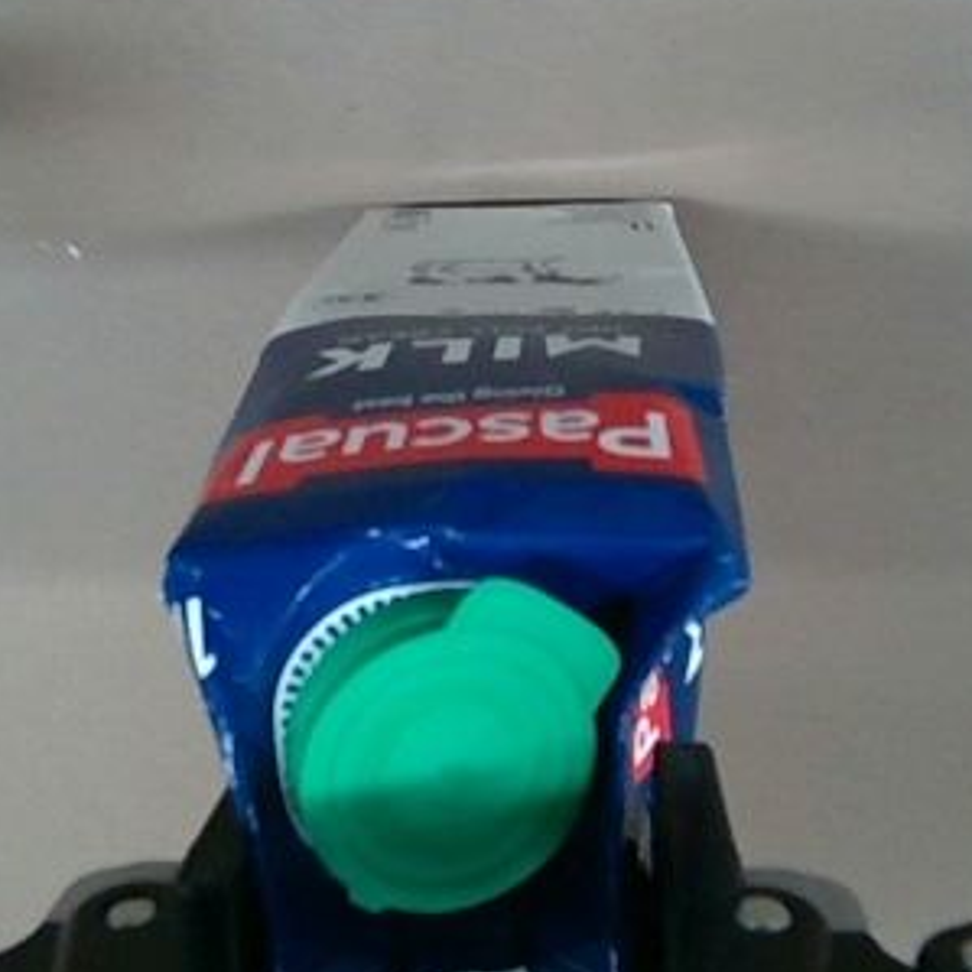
Grasp planning: width of the green cap?
32 mm
